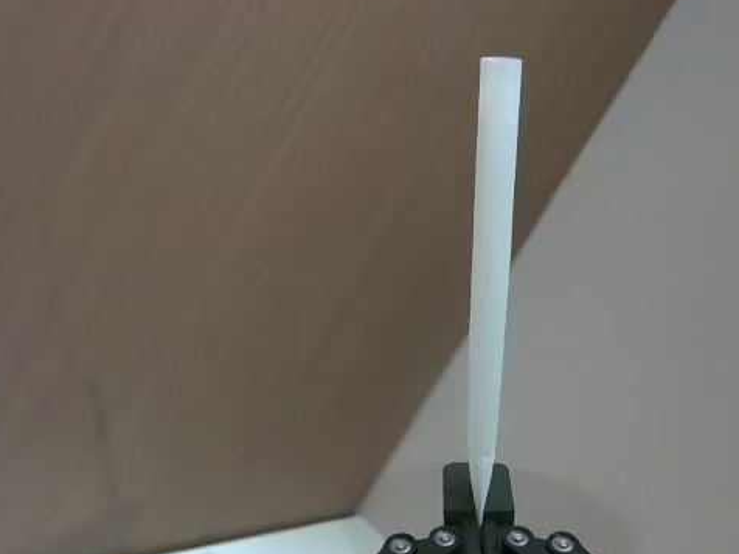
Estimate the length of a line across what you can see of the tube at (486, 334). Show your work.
Physical size ~ 11.4 cm
Endpoints: (476, 517), (502, 57)
Apparent size = sqrt((502 - 476)**2 + (517 - 57)**2) = 461 px
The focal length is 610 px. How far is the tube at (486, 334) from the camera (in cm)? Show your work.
Distance = focal length * physical size / apparent size = 610 * 11.4 / 461 = 15.1 cm
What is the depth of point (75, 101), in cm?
29.7
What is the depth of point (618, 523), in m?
0.632
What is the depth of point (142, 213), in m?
0.358
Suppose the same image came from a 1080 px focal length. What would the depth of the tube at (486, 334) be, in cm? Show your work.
Distance = focal length * physical size / apparent size = 1080 * 11.4 / 461 = 26.7 cm
